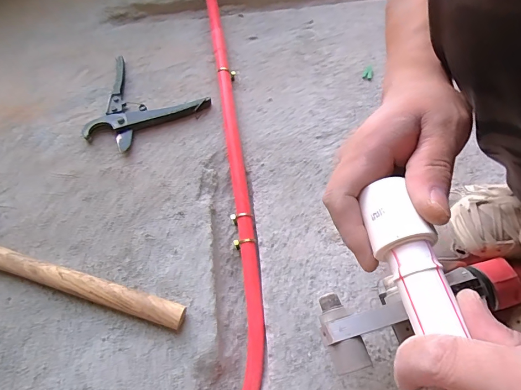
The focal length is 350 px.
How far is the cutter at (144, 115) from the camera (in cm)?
53.4
